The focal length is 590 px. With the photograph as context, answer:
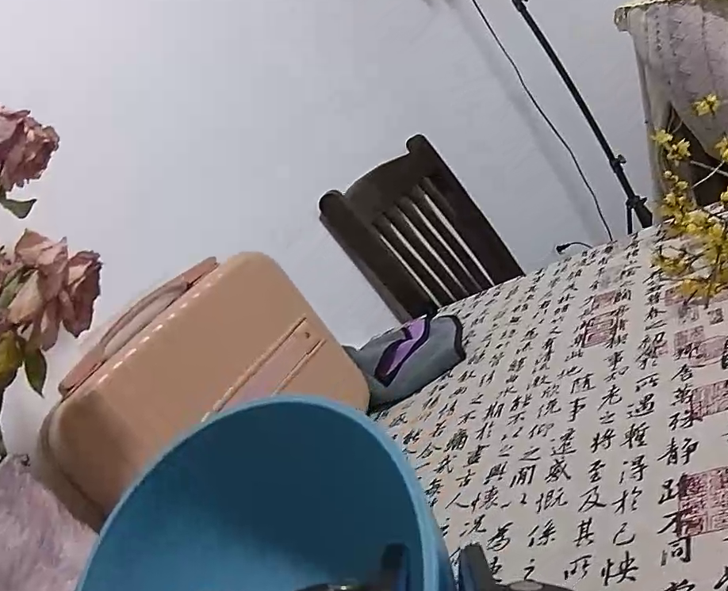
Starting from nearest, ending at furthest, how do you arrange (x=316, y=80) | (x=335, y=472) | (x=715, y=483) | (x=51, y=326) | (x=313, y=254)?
1. (x=335, y=472)
2. (x=715, y=483)
3. (x=51, y=326)
4. (x=313, y=254)
5. (x=316, y=80)

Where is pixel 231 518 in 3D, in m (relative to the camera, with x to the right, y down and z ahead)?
(-0.050, 0.079, 0.200)

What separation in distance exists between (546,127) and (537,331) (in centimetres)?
145.2

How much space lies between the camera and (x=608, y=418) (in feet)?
1.308

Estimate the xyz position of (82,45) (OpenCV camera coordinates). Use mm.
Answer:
(-444, -414, 800)

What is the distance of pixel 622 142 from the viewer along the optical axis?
1.680m

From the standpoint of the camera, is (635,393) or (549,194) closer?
(635,393)

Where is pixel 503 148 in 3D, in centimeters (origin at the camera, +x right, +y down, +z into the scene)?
(39.6, -44.6, 168.2)

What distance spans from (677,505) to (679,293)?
269 mm

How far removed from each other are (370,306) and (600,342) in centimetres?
54.9

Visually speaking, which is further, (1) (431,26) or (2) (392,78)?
(1) (431,26)

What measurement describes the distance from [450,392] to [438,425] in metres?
0.061

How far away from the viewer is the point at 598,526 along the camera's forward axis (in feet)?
1.019

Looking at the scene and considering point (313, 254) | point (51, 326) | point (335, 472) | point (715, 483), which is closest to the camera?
point (335, 472)

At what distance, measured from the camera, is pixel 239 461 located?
0.198m

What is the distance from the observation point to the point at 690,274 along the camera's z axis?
508 millimetres

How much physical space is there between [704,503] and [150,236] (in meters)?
0.716

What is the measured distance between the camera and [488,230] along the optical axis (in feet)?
4.204

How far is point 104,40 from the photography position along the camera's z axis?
0.831 metres

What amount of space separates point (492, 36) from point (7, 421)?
1802 mm

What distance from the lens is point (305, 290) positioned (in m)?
0.922

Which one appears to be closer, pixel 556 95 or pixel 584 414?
pixel 584 414

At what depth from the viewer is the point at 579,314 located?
0.584 metres
